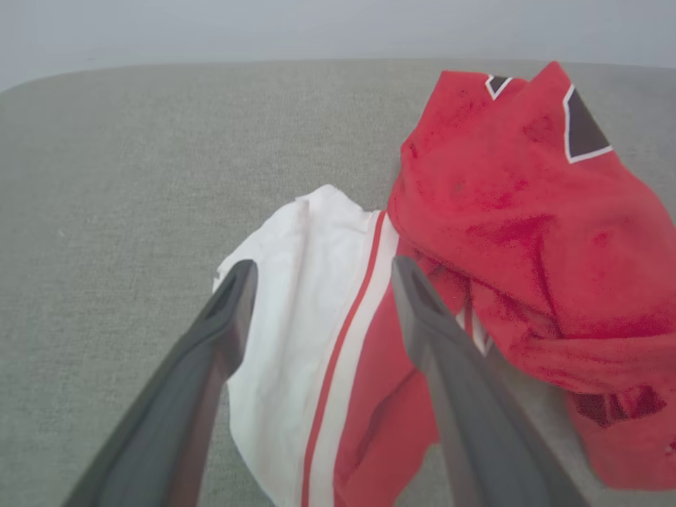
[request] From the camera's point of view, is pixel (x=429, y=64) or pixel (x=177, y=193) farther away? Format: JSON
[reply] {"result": "pixel (x=429, y=64)"}
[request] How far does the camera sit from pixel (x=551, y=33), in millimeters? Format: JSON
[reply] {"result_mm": 530}
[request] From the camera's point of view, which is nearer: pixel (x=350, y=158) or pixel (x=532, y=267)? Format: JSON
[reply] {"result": "pixel (x=532, y=267)"}
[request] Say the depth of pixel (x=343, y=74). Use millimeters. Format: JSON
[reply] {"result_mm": 348}
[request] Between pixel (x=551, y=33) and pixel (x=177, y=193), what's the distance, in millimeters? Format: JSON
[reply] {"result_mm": 626}
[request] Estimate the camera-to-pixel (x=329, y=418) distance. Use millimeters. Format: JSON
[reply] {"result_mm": 155}
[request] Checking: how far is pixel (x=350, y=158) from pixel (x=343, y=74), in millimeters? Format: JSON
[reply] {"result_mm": 142}
